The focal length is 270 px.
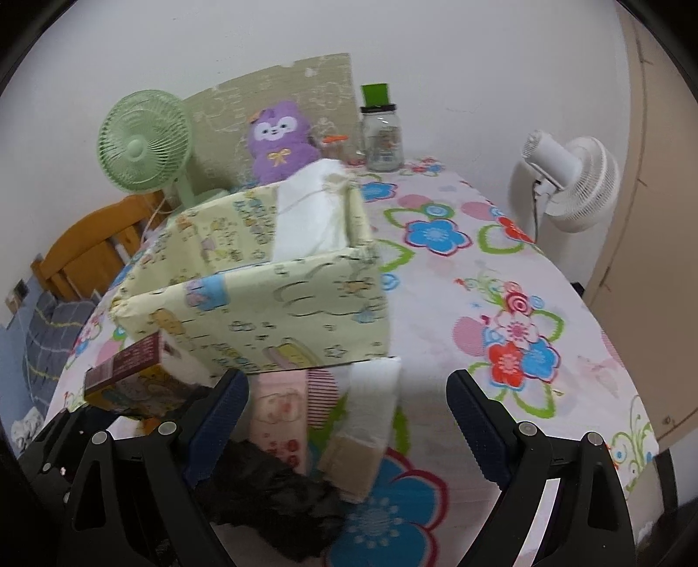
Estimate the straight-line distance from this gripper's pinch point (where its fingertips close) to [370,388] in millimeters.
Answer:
50

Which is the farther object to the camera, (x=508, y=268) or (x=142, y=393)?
(x=508, y=268)

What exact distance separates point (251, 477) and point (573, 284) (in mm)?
1491

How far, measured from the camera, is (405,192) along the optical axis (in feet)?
1.37

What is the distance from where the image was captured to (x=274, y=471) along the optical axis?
12.1 centimetres

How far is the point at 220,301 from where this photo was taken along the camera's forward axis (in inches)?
5.65

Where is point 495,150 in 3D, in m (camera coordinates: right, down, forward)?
(0.424, -0.423, 0.596)

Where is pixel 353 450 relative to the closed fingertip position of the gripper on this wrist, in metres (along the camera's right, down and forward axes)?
(0.003, 0.054, 0.013)

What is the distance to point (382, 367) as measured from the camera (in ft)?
0.60

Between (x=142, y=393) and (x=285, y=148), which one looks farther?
(x=285, y=148)

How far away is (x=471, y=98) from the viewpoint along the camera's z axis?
49.7 centimetres

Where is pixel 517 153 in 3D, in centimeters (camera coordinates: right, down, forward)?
(51.0, -43.3, 59.6)

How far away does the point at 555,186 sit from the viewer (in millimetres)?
499

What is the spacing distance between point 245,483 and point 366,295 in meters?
0.13

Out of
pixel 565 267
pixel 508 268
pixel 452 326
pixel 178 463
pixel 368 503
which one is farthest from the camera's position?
pixel 565 267

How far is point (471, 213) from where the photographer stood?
34.0cm

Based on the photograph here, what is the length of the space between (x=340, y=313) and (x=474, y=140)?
70.6 cm

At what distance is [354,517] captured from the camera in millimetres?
121

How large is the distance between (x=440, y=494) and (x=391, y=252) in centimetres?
24.4

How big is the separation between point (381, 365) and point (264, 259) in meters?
0.19

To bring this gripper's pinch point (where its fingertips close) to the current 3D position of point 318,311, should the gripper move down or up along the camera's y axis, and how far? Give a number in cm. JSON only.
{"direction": "up", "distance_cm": 2.9}

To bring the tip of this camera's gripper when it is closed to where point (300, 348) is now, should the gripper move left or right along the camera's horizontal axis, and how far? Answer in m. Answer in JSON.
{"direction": "left", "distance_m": 0.032}

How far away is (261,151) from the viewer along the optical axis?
481 millimetres

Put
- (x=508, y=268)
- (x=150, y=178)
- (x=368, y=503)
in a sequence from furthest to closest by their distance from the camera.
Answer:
(x=150, y=178) → (x=508, y=268) → (x=368, y=503)

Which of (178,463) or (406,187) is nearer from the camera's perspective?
(178,463)

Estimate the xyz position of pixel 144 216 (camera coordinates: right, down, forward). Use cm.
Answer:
(-59.2, -24.0, 59.3)

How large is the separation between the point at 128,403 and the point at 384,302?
165mm
